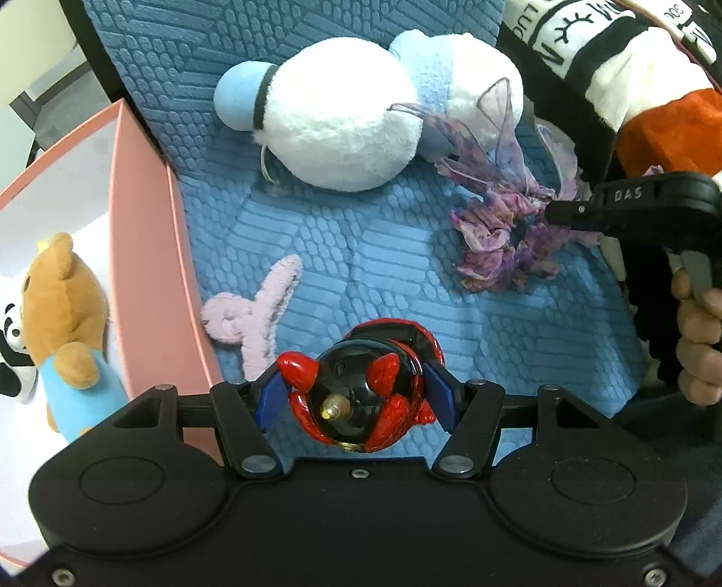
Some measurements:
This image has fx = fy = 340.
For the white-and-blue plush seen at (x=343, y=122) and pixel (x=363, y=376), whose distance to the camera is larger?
white-and-blue plush seen at (x=343, y=122)
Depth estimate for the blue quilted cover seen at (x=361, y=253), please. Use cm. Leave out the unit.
28.1
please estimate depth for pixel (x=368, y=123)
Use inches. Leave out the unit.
8.8
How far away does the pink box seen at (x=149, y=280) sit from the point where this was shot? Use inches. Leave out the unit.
7.2
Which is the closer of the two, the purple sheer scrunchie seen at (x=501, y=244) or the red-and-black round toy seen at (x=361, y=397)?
red-and-black round toy
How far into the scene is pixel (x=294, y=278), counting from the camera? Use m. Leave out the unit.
0.260
